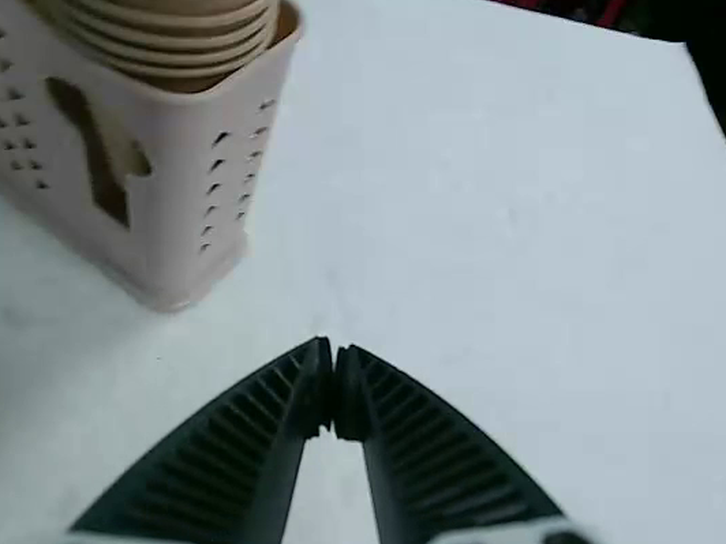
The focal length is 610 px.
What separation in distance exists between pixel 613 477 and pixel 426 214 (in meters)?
0.192

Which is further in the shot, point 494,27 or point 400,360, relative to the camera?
point 494,27

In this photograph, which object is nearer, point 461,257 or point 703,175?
point 461,257

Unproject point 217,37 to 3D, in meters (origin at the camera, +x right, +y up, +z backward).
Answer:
(-0.042, 0.068, -0.181)

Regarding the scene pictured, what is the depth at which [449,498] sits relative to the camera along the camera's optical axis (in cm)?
9.0

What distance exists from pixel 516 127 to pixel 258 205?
8.52 inches

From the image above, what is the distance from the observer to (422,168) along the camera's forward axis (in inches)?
16.55

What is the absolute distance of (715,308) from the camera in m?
0.435

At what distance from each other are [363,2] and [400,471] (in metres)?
0.461

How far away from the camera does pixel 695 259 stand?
1.487 ft

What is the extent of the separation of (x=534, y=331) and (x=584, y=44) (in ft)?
1.002

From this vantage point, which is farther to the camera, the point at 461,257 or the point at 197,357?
the point at 461,257

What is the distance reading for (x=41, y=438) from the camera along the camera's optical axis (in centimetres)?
27.5

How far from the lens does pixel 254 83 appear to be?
21.5 centimetres

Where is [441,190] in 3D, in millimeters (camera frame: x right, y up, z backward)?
(53, 55, -415)

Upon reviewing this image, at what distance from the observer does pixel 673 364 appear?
39.9 centimetres

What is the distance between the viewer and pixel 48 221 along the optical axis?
310mm

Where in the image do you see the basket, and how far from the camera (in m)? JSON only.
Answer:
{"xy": [120, 169], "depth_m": 0.240}
